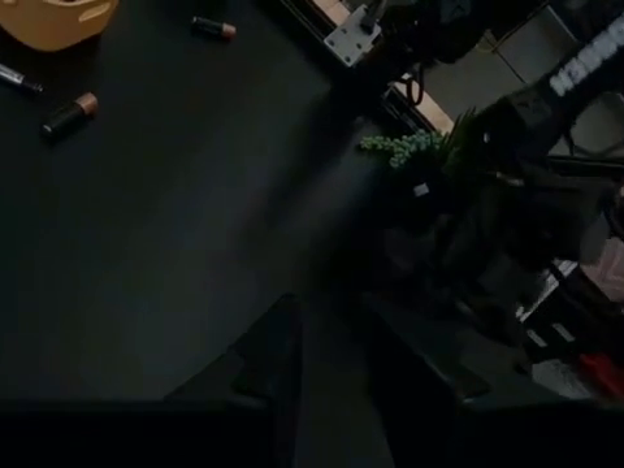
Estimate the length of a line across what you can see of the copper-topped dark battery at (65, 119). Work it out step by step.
True size ≈ 4.9 cm
Endpoints: (42, 133), (97, 101)
Size in the image = √((97 − 42)² + (133 − 101)²) = 64 px
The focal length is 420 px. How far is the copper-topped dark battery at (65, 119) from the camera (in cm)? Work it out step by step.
Distance = focal length × true size / size in the image = 420 × 4.9 / 64 = 32.2 cm
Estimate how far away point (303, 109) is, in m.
0.499
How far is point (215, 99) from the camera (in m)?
0.423
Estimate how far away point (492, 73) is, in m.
3.438
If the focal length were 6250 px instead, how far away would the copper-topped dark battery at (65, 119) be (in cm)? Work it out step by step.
Distance = focal length × true size / size in the image = 6250 × 4.9 / 64 = 478.5 cm
